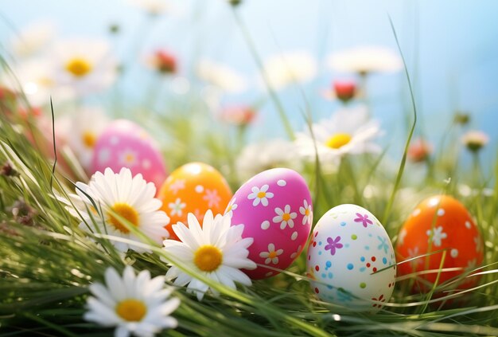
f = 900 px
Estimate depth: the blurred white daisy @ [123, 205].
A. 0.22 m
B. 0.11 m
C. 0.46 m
C
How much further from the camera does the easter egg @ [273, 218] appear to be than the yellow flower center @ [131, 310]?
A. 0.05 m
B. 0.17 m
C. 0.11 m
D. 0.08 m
D
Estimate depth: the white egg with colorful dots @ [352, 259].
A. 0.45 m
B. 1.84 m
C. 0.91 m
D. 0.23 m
A
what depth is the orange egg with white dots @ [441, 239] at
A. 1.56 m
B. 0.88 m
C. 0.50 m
C
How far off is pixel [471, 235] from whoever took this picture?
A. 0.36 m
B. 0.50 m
B
